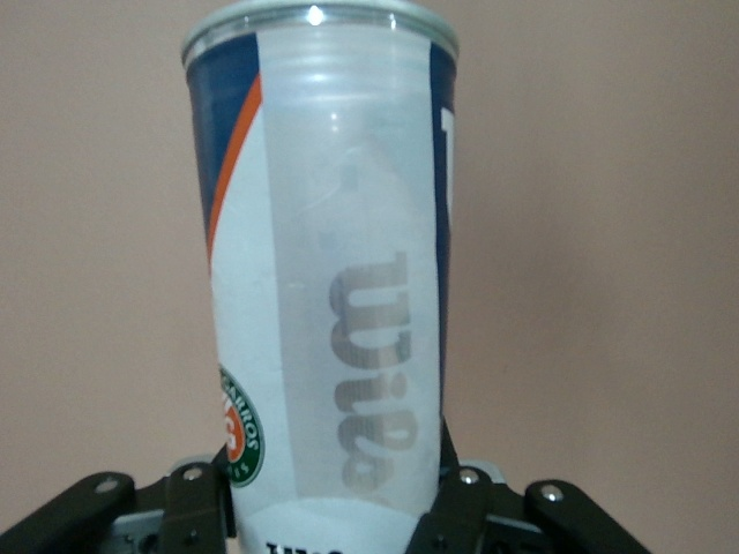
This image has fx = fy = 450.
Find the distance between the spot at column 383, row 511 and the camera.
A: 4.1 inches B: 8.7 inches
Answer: A
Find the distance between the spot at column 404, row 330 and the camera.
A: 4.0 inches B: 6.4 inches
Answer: A
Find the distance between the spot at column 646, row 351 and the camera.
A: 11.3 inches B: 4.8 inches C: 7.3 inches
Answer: A
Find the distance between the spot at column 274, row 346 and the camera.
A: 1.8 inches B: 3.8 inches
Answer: B
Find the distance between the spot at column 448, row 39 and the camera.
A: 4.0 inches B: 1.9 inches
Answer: A
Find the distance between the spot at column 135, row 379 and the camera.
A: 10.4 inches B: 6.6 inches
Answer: A
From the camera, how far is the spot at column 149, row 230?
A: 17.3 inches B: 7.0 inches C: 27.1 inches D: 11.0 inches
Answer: D
